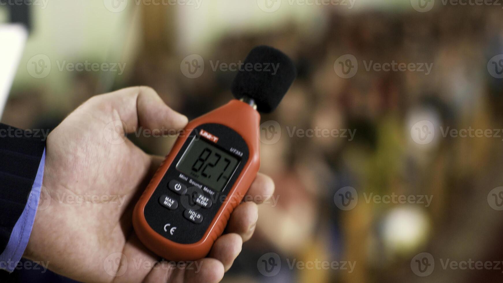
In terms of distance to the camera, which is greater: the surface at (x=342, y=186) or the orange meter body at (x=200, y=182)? surface at (x=342, y=186)
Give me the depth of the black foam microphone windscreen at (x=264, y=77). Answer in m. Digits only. 0.370
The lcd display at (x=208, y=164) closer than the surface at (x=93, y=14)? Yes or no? yes
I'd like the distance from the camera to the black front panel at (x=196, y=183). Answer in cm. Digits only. 36.1
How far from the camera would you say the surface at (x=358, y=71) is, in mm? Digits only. 542
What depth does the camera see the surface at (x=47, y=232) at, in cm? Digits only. 34.2
